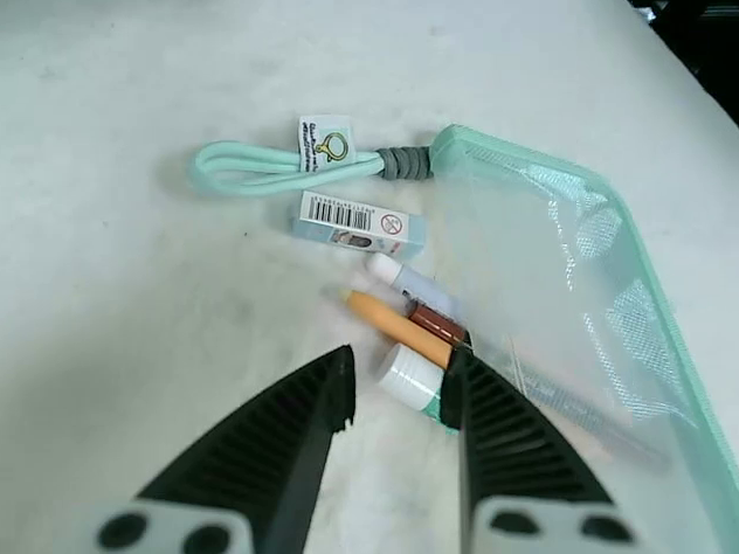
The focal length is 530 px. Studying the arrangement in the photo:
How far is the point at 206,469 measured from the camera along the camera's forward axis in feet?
0.30

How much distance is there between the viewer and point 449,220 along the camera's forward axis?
0.27 metres

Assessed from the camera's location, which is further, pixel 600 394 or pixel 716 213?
pixel 716 213

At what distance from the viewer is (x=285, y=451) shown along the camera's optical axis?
96 millimetres

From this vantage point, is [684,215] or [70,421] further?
[684,215]

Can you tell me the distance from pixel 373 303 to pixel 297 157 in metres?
0.07

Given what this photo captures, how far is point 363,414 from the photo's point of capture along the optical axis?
21.5cm

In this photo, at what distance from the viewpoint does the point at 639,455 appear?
25.1 centimetres

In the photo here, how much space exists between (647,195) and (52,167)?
322mm

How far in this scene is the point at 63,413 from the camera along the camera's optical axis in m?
0.18

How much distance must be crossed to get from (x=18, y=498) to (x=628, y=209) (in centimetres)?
31.7

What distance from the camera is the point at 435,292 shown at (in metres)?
0.24

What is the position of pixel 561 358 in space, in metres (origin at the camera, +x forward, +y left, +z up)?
(0.258, -0.095, -0.040)

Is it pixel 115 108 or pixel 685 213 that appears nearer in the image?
pixel 115 108

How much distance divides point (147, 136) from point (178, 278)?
0.07 meters

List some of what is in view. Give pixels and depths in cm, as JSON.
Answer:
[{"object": "barcoded label", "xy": [357, 223], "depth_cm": 22.6}, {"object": "orange pencil", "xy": [388, 321], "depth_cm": 21.7}]

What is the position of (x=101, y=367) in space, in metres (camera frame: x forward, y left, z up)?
(0.191, 0.096, -0.032)

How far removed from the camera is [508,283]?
10.44 inches
